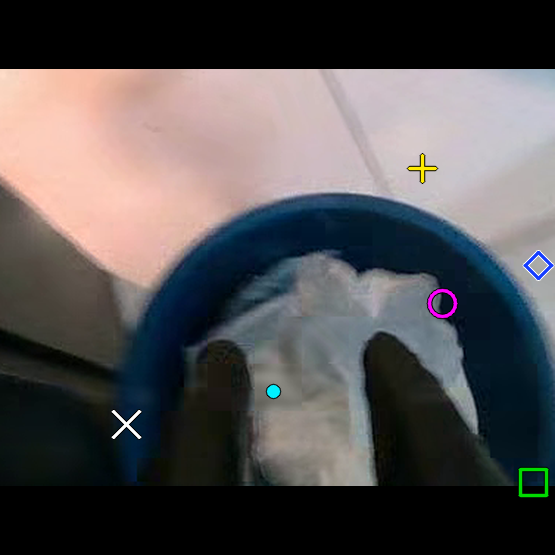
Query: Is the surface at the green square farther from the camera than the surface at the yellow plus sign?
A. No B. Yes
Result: A
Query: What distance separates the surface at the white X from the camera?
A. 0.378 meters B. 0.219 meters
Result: A
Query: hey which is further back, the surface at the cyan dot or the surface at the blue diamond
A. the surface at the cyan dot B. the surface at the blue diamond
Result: B
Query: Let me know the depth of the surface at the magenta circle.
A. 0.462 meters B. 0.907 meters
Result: A
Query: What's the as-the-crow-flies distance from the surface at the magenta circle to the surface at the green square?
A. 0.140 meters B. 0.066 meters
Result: A
